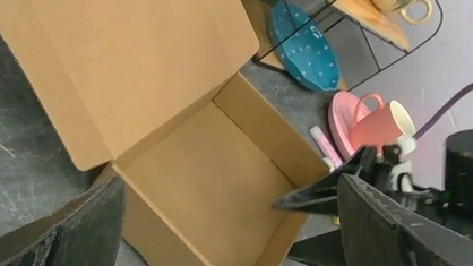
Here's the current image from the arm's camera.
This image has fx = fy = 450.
[request] Work out how far the gripper fingertips are from the box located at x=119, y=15. Give it in m.
[reply] 0.290
